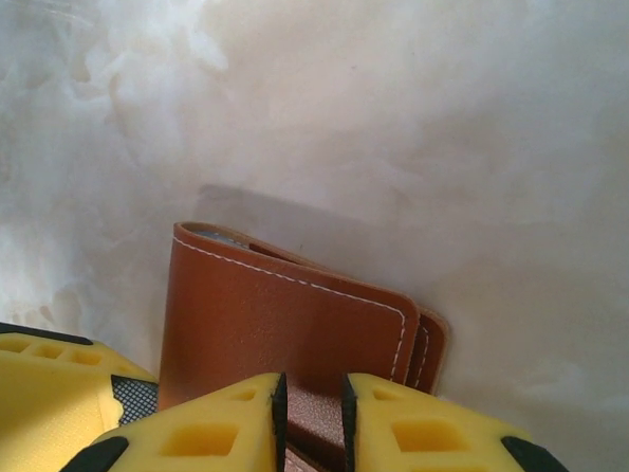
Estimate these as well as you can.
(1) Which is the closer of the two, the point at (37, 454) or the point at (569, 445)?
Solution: point at (569, 445)
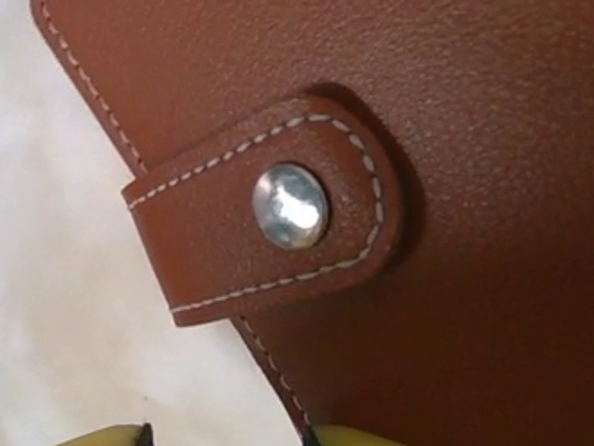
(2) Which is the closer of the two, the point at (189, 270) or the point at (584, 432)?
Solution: point at (584, 432)
